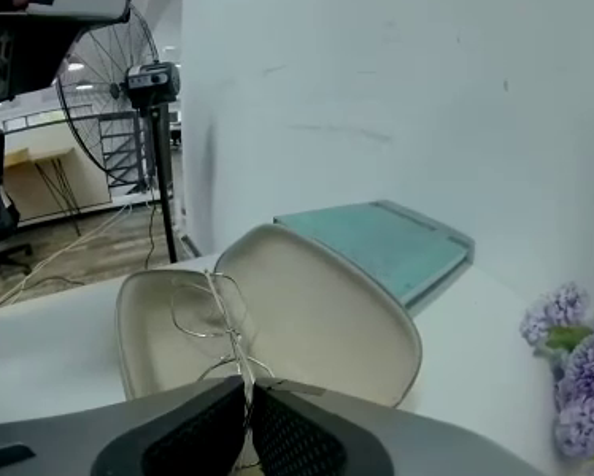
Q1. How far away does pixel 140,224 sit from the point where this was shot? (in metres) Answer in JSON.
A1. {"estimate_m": 1.835}

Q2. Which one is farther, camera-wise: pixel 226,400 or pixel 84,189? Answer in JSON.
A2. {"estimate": "pixel 84,189"}

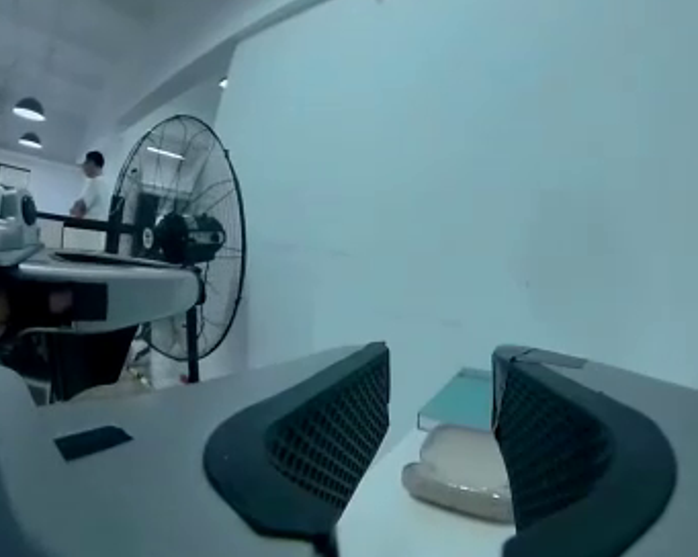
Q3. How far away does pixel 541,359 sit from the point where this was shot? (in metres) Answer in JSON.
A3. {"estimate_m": 0.091}

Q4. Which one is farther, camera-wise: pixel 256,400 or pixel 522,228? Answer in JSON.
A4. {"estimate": "pixel 522,228"}

